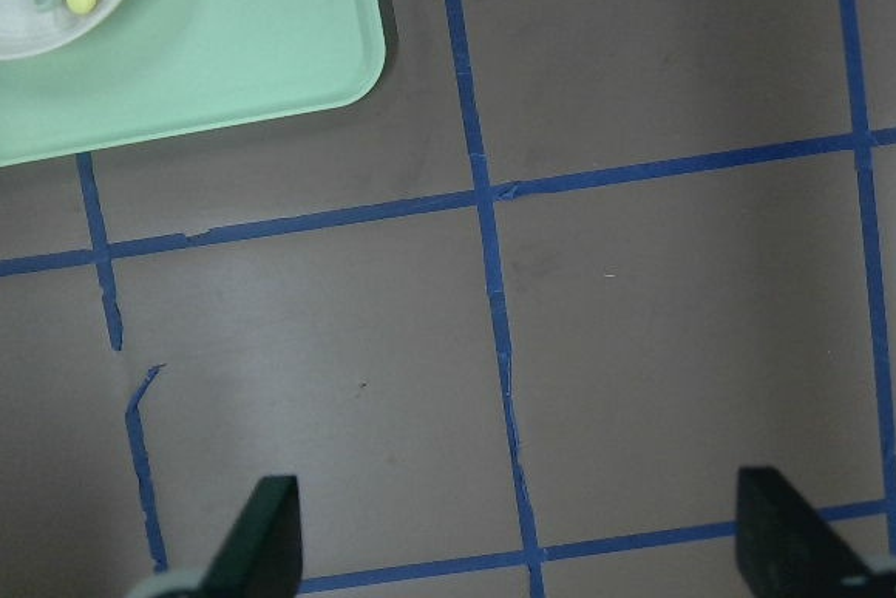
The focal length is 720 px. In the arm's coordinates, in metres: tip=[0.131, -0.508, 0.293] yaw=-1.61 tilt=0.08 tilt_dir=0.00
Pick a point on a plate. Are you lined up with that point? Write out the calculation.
Plate: at (5, 27)
Where the gripper would land: (485, 307)
Offset right in the image ~ -0.293 m
Offset up in the image ~ 0.182 m
Image right, in the arm's axes = (cos(yaw), sin(yaw)) = (cos(-1.61), sin(-1.61)) = (-0.039, -0.999)
Image up, in the arm's axes = (-sin(yaw), cos(yaw)) = (0.999, -0.039)
Move = offset right * image right + offset up * image up = -0.293 * (-0.039, -0.999) + 0.182 * (0.999, -0.039) = (0.193, 0.286) m
Goal = tip + move = (0.131, -0.508) + (0.193, 0.286) = (0.324, -0.222) m
Length of the move = sqrt(0.193**2 + 0.286**2) = 0.345 m
Lined up (within 0.02 m)? 0.345 >= 0.02, so no
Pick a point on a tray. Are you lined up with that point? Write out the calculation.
Tray: at (249, 22)
Where the gripper would land: (485, 307)
Offset right in the image ~ -0.141 m
Offset up in the image ~ 0.181 m
Image right, in the arm's axes = (cos(yaw), sin(yaw)) = (cos(-1.61), sin(-1.61)) = (-0.039, -0.999)
Image up, in the arm's axes = (-sin(yaw), cos(yaw)) = (0.999, -0.039)
Move = offset right * image right + offset up * image up = -0.141 * (-0.039, -0.999) + 0.181 * (0.999, -0.039) = (0.186, 0.134) m
Goal = tip + move = (0.131, -0.508) + (0.186, 0.134) = (0.317, -0.374) m
Length of the move = sqrt(0.186**2 + 0.134**2) = 0.229 m
Lined up (within 0.02 m)? 0.229 >= 0.02, so no
